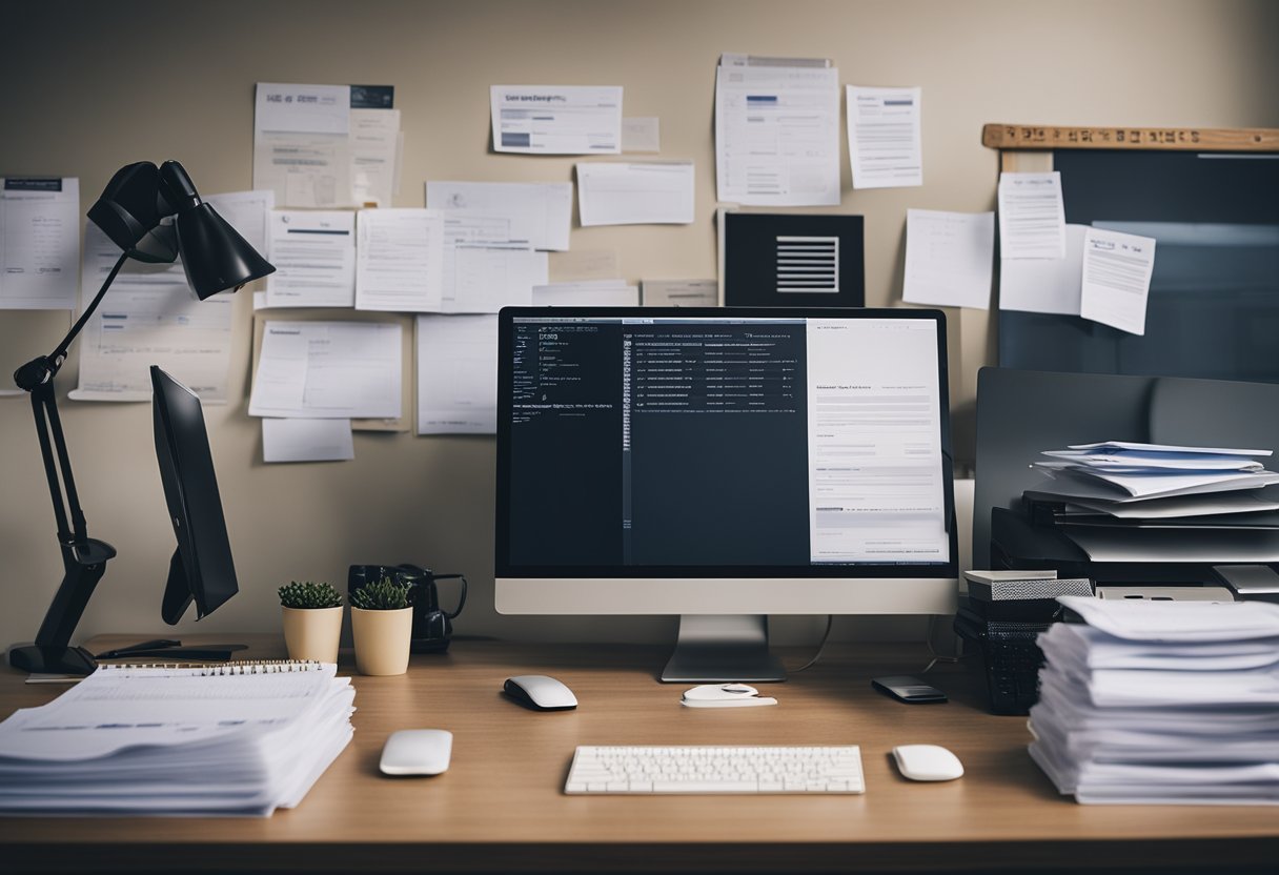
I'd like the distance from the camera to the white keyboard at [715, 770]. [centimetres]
128.9 centimetres.
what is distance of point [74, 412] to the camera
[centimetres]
187.8 centimetres.
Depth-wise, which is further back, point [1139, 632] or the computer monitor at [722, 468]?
The computer monitor at [722, 468].
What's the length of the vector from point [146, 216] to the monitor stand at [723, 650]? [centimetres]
101.2 centimetres.
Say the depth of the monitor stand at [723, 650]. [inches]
66.7 inches.
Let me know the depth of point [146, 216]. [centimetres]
176.5 centimetres.
